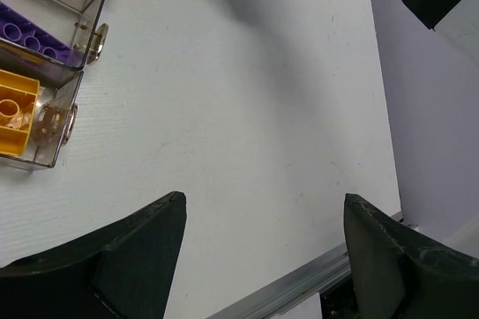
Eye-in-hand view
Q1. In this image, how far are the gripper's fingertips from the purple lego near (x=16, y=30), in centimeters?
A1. 25.9

